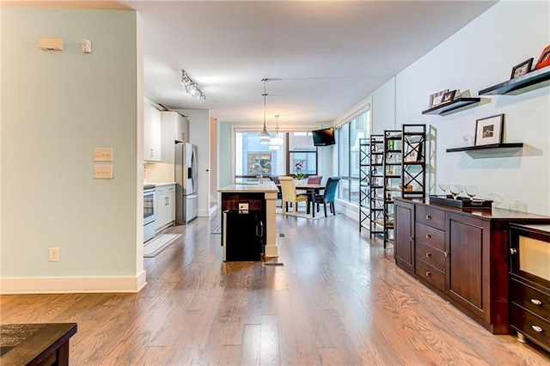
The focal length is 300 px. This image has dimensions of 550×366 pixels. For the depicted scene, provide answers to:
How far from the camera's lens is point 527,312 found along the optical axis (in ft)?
6.20

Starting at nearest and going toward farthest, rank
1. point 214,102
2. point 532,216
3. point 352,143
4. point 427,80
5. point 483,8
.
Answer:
point 532,216 → point 483,8 → point 427,80 → point 214,102 → point 352,143

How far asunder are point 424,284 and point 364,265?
2.39 ft

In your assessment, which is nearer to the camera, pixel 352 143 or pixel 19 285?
pixel 19 285

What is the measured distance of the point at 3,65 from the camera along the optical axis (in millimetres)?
2764

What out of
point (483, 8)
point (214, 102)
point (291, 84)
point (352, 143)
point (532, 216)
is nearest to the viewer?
point (532, 216)

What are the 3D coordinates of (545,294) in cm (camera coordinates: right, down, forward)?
(156, 64, 176)

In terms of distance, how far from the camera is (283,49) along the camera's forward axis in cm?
363

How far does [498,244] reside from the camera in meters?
2.04

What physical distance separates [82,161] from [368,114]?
532 centimetres

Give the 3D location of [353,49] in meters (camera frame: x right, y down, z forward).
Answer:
(0.93, -1.59, 3.62)

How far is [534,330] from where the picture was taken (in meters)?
1.83

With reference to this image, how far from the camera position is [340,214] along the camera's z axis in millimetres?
7766

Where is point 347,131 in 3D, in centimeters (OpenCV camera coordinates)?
(196, -138, 823)

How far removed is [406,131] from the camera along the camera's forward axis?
164 inches

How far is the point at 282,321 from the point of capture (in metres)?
2.21

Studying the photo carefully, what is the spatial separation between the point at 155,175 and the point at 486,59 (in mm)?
5721

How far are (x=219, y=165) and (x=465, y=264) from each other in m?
7.48

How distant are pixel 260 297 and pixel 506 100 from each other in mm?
2660

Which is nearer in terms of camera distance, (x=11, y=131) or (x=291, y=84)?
(x=11, y=131)

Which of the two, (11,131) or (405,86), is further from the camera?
(405,86)

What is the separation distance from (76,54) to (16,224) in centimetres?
165

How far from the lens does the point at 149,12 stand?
2.82m
